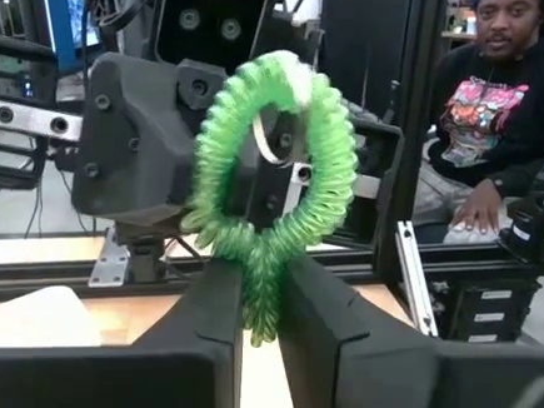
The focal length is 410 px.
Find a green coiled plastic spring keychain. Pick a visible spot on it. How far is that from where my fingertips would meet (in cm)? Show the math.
Where the fingertips would meet: pixel (253, 257), depth ≈ 11.0 cm
Green coiled plastic spring keychain: pixel (275, 80), depth ≈ 9.3 cm
Ahead = object depth − fingertip depth = 9.3 − 11.0 = -1.7 cm
Right of the fingertips ≈ 0.4 cm
Down from the fingertips ≈ -4.3 cm
Total distance = √(ahead² + right² + down²) = √((-1.7)² + 0.4² + (-4.3)²) = 4.6 cm
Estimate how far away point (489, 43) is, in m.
1.11
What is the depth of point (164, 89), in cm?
14.7
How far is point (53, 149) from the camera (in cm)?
17.3
